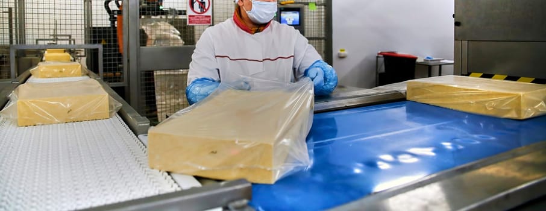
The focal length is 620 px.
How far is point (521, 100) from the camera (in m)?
2.201
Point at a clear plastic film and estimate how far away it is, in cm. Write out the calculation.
Pixel: (238, 132)
Opposite edges: (148, 153), (312, 117)
Span in pixels = sqrt((312 - 148)^2 + (153 - 117)^2) = 168 px
Actual span: about 46.8 cm
Depth = focal length * actual span / span in pixels = 620 * 46.8 / 168 = 172.7 cm
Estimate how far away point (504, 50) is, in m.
3.099
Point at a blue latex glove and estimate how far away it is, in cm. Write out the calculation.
Pixel: (322, 78)
Opposite edges: (314, 62), (330, 93)
Span in pixels = sqrt((330 - 314)^2 + (93 - 62)^2) = 35 px
Actual span: about 15.8 cm
Depth = focal length * actual span / span in pixels = 620 * 15.8 / 35 = 279.9 cm
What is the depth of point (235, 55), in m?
2.911
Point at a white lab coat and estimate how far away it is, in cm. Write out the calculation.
Pixel: (251, 53)
Opposite edges: (192, 55), (317, 53)
Span in pixels = sqrt((317 - 192)^2 + (55 - 53)^2) = 125 px
Actual span: about 59.1 cm
Depth = focal length * actual span / span in pixels = 620 * 59.1 / 125 = 293.1 cm
